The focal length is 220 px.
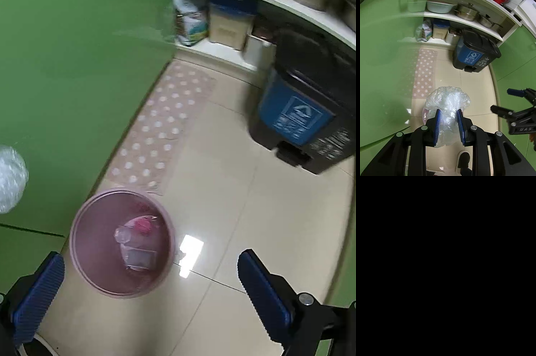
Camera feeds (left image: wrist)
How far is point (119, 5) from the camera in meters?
0.37

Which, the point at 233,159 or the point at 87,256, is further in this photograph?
the point at 233,159

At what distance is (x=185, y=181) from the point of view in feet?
2.37

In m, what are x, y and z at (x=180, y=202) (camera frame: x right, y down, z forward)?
(0.008, 0.075, 0.701)

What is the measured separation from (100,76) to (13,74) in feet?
0.80

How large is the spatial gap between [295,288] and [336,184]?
0.44 meters

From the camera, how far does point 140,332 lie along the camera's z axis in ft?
1.85

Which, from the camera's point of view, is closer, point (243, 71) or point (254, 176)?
point (254, 176)

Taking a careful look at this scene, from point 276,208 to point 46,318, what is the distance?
2.910ft

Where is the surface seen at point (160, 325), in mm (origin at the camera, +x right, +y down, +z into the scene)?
(-43, 455, 574)

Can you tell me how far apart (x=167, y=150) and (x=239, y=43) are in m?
0.54

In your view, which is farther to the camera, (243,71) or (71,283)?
(243,71)

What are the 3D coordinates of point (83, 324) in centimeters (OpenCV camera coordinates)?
(-29.7, 48.3, 55.9)

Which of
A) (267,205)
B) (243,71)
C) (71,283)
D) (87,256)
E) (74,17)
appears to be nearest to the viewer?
(74,17)

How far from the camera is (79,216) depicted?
0.41m

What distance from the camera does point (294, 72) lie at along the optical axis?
0.42 m

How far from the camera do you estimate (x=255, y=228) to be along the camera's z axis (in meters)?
0.68

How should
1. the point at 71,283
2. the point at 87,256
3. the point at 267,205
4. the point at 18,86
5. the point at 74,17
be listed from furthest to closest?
the point at 267,205
the point at 71,283
the point at 87,256
the point at 74,17
the point at 18,86

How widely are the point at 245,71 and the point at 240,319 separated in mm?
913

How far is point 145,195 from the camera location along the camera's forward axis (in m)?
0.40

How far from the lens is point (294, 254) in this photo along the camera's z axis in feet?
2.14

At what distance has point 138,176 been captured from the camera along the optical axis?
72.4cm

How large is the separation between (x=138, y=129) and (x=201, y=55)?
1.395ft
